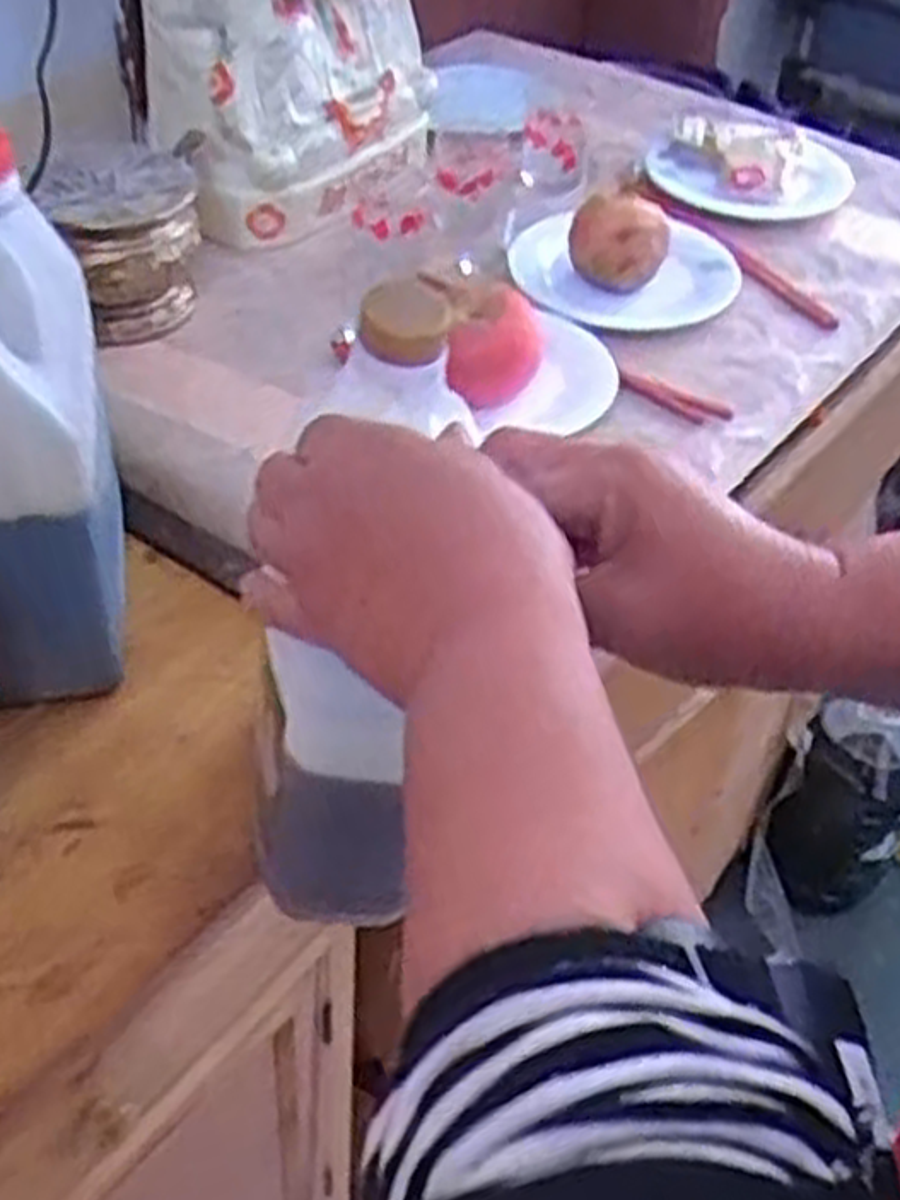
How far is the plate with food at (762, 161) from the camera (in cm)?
98.9
